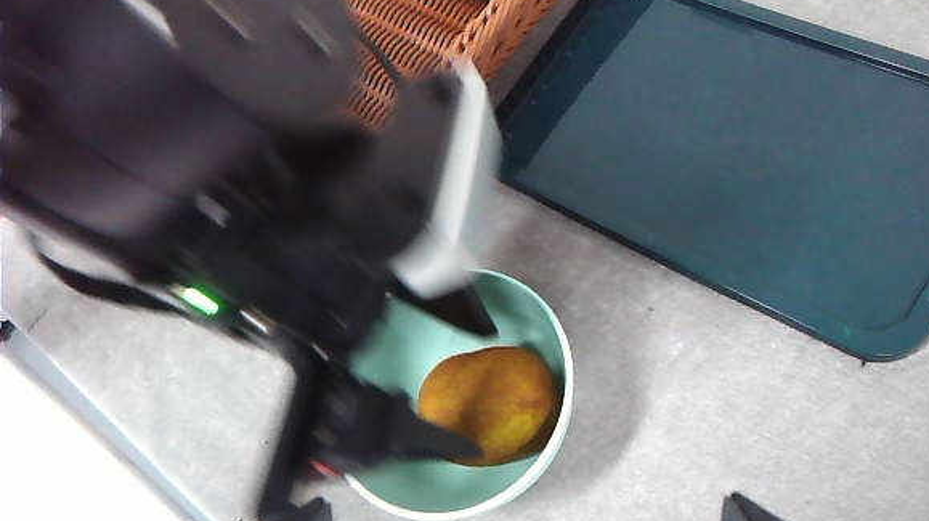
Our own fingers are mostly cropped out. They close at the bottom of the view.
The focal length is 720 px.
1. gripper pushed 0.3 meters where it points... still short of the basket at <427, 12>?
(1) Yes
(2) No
1
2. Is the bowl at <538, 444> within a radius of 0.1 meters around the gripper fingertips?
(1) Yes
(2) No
2
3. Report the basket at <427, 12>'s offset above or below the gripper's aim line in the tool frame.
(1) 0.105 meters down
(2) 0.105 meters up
2
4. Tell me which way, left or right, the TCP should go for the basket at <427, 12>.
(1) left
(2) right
1
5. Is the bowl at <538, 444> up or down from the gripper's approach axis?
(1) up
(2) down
2
